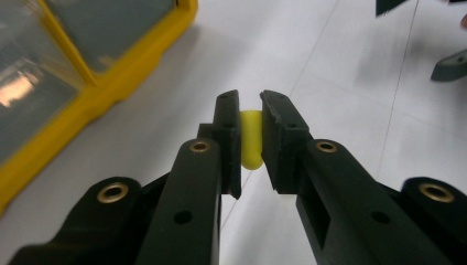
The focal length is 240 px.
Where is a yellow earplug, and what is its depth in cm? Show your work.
Pixel: (251, 145)
Edges: (250, 110), (252, 169)
Span in the image = sqrt((252 - 250)**2 + (169 - 110)**2) = 59 px
Real span ~ 2.4 cm
Depth = focal length * real span / span in the image = 240 * 2.4 / 59 = 9.8 cm
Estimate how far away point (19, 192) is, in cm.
17.0
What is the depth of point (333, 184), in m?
0.062
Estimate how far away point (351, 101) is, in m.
0.229
